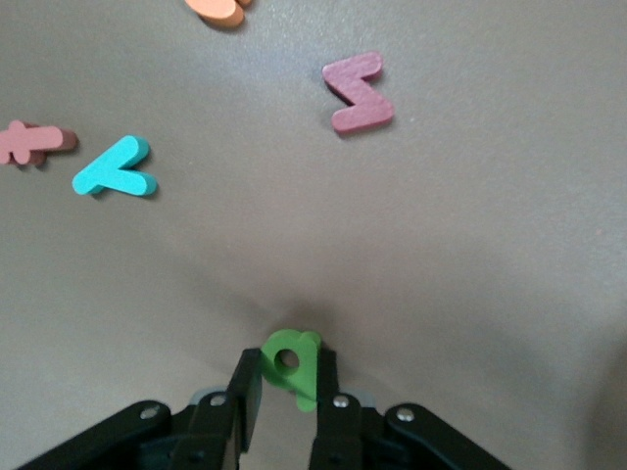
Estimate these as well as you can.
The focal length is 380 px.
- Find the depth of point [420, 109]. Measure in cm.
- approximately 14.0 cm
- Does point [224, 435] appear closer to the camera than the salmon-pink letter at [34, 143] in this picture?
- yes
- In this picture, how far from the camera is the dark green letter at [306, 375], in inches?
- approximately 6.0 in
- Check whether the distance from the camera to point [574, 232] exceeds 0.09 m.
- yes
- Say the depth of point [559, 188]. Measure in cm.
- approximately 13.7 cm
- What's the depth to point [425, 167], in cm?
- approximately 14.3 cm
